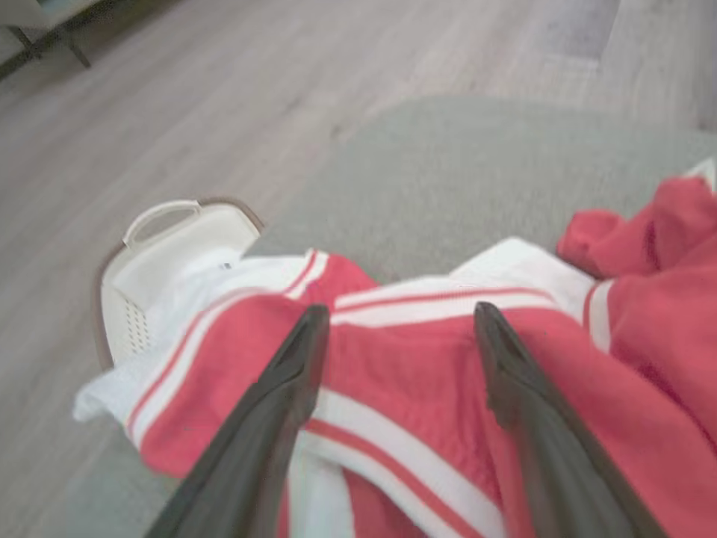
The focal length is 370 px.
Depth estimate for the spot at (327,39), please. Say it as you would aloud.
One thousand one hundred forty millimetres.
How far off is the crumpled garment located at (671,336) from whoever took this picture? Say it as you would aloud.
Eighty-nine millimetres.
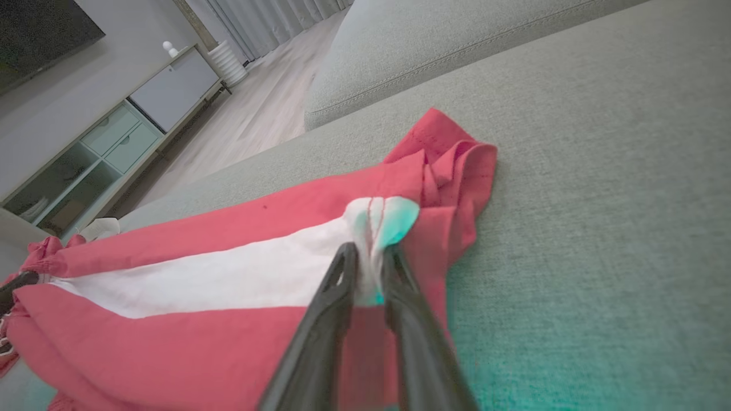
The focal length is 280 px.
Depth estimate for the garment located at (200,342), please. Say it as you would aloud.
One hundred twenty-two millimetres.
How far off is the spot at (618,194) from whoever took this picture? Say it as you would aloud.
One hundred twelve millimetres.
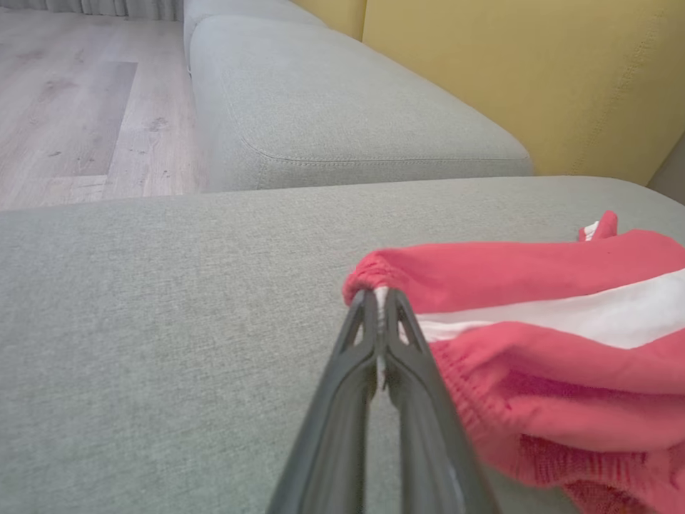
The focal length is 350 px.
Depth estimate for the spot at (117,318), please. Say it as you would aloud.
One hundred eighty-six millimetres.
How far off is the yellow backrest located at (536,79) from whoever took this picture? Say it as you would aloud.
Six hundred seventy-seven millimetres.
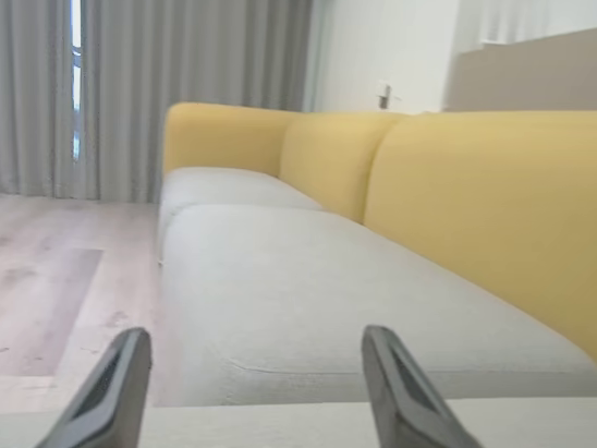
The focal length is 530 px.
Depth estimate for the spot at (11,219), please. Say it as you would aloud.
Two thousand six hundred sixty-eight millimetres.
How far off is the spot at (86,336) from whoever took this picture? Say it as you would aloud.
One thousand three hundred eighty-two millimetres.
